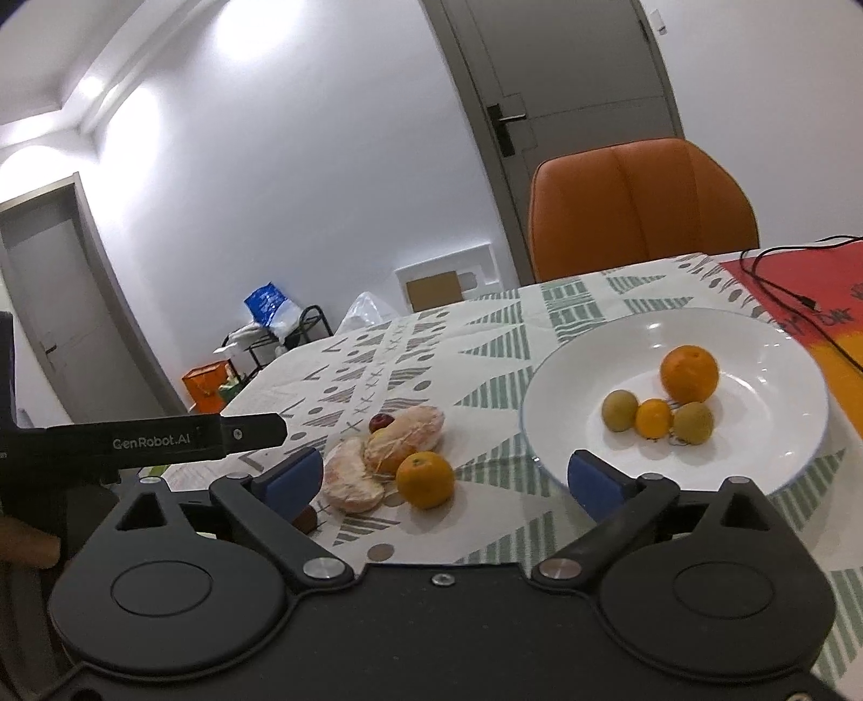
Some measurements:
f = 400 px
### I'm curious how wide the round orange at pixel column 425, row 479 is. Measure in cm.
4.0 centimetres

### How far away does the round orange at pixel column 425, row 479 sit from the point where this was shot (cm)?
24.7 centimetres

### Camera-to-plate at pixel column 755, row 345 range (cm)?
22.8 centimetres

### What is the distance between the round orange at pixel column 425, row 479 and the plate at pixel column 755, row 345, measured point to point (cm)?
25.4 centimetres

